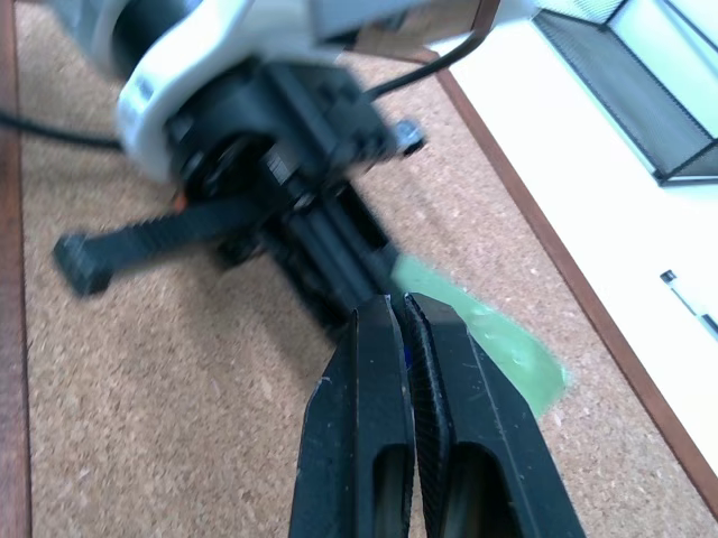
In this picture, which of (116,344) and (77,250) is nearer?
(77,250)

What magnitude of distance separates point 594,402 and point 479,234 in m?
0.104

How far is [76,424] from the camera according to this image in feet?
0.427

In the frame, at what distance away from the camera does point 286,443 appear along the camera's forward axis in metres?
0.150

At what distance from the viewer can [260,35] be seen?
0.093 m

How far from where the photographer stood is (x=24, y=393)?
13.0 centimetres

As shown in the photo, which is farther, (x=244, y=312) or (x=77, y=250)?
(x=244, y=312)

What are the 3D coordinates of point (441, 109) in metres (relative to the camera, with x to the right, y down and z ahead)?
(0.063, -0.115, 0.312)

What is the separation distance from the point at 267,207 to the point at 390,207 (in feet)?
0.418

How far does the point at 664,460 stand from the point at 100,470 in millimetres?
244

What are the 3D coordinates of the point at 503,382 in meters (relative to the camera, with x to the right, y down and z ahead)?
(0.023, 0.017, 0.069)

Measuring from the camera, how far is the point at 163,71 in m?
0.095

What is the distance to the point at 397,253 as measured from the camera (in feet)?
0.442

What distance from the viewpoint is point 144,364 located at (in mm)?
146

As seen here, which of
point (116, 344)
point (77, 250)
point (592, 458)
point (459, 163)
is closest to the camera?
point (77, 250)

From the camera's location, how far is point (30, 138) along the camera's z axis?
0.177m

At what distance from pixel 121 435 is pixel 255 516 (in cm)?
4.8

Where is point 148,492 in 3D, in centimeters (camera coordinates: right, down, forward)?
(-6.0, 6.5, 12.8)

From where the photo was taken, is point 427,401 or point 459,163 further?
point 459,163

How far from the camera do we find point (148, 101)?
0.097 meters

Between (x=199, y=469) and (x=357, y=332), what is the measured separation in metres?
0.092

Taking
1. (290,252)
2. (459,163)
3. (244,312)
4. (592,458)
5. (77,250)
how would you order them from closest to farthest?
1. (77,250)
2. (290,252)
3. (244,312)
4. (592,458)
5. (459,163)

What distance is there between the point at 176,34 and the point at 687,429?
0.298m
